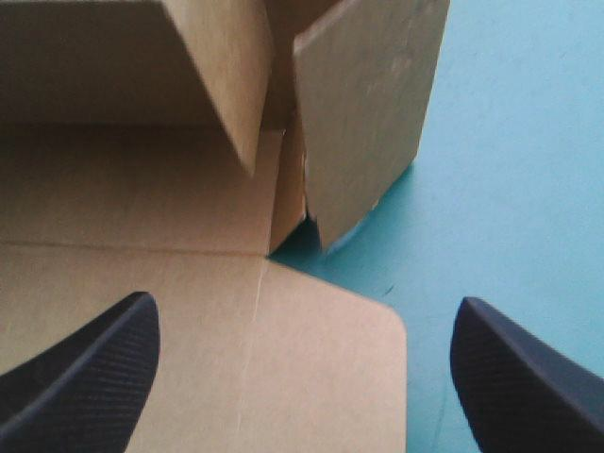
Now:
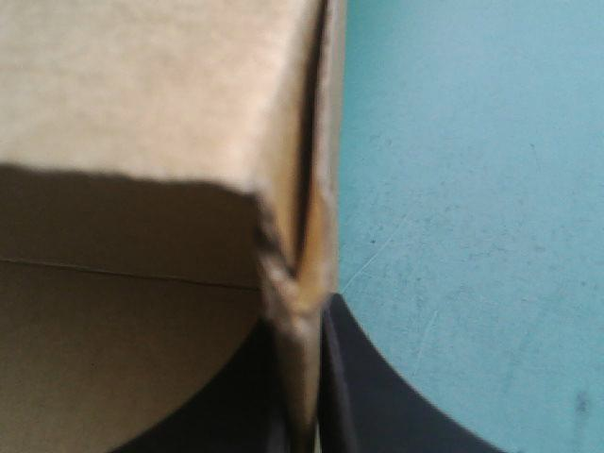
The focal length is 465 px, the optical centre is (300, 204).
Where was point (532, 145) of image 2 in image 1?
out of view
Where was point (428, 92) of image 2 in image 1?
out of view
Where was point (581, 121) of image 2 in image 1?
out of view
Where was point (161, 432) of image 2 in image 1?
on the gripper
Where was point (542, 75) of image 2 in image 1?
out of view
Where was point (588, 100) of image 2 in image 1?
out of view
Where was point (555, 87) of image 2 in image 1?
out of view
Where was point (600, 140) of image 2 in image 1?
out of view
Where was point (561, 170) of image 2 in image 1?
out of view
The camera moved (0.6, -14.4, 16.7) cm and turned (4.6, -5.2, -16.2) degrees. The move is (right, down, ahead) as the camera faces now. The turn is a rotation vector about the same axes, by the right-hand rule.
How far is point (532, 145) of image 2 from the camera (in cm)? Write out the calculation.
In image 1: out of view, so can't triangulate
Depth by eye ~ 28.4 cm
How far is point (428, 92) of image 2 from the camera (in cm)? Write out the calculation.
In image 1: out of view, so can't triangulate
Depth by eye ~ 31.0 cm
